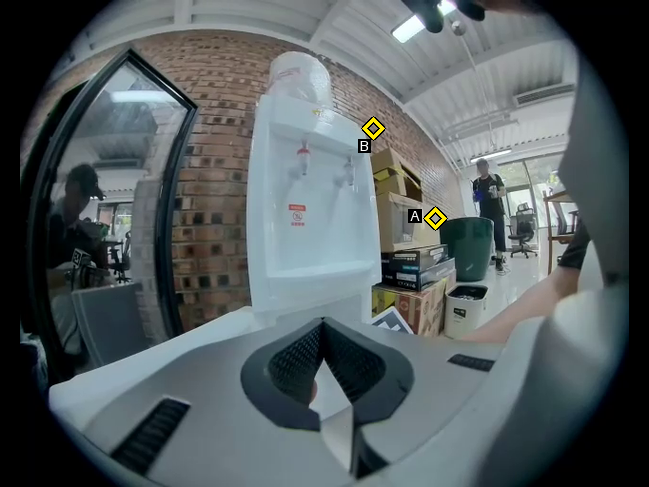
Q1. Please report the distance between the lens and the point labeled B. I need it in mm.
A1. 1026 mm

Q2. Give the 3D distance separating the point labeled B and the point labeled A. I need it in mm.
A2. 939 mm

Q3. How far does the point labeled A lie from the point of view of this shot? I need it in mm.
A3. 722 mm

